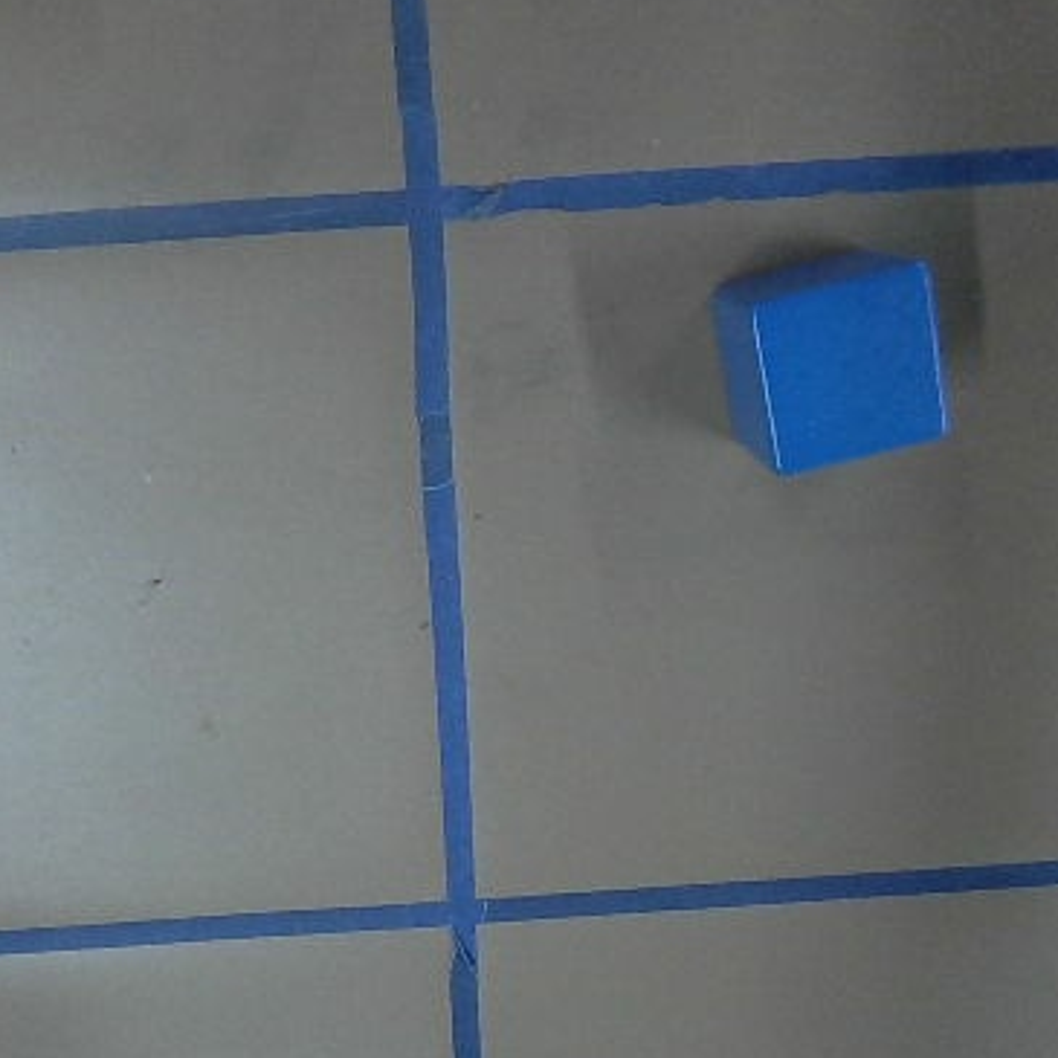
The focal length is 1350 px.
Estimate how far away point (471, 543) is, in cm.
43.3
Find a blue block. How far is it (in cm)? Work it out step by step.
Position in the image: (824, 340)
Edge pixels: (816, 261), (849, 458)
Size in the image = sqrt((849 - 816)^2 + (458 - 261)^2) = 200 px
Physical size: about 5.8 cm
Distance from the camera = focal length * physical size / size in the image = 1350 * 5.8 / 200 = 39.1 cm
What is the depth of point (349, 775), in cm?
46.1
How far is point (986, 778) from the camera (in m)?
0.468
